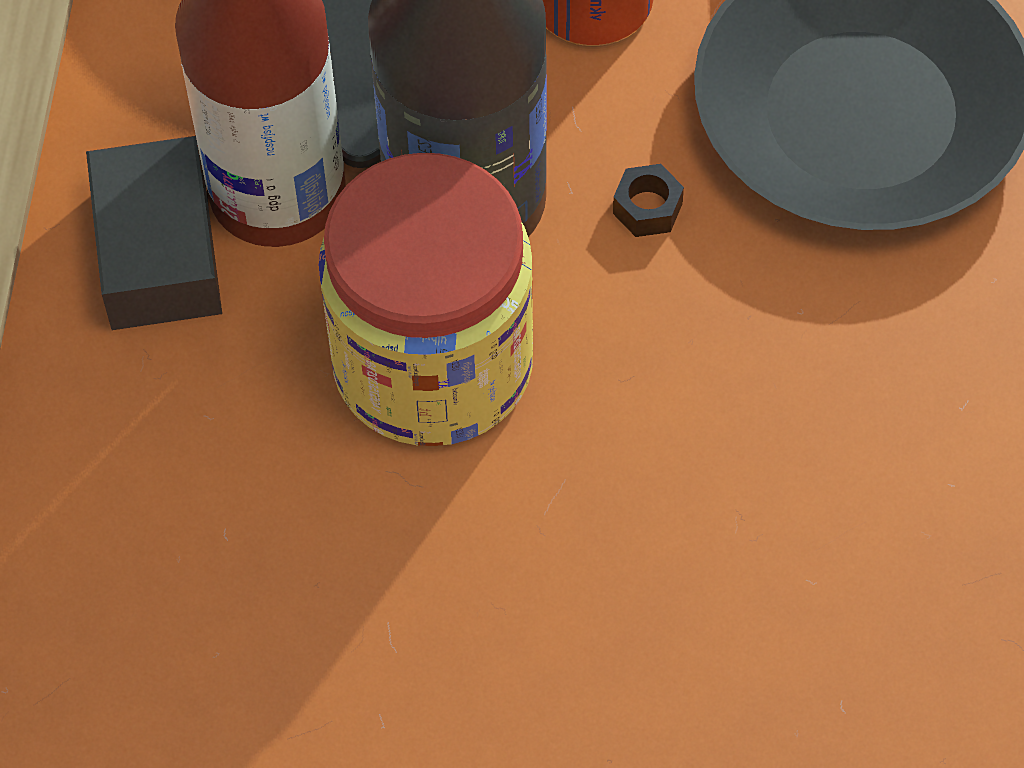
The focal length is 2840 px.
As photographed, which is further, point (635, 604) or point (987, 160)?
point (987, 160)

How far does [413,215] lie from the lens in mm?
1067

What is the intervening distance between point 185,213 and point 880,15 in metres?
0.313

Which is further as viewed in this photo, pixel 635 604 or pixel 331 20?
pixel 331 20

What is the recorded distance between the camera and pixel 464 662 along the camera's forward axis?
3.577ft

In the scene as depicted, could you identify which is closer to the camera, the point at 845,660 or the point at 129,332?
the point at 845,660

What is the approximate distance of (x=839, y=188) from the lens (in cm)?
118.4

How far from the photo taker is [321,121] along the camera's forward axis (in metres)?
1.121

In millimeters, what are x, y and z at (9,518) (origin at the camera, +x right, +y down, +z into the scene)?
(-199, 53, 1122)

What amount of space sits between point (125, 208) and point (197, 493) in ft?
0.399

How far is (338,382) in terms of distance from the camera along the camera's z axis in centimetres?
113.2

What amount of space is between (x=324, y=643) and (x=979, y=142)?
0.347m

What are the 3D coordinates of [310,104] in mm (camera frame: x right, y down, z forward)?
(-78, -109, 1104)

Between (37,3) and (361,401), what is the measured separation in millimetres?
254

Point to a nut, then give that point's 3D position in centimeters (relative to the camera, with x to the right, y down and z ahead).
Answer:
[648, 183], at (5.7, -8.4, 118.4)

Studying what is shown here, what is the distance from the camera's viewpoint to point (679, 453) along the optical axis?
3.713ft

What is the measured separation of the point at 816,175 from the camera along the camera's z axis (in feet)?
3.898

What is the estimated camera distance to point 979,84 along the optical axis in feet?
3.942

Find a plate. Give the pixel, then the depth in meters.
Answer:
[864, 104], 1.205 meters
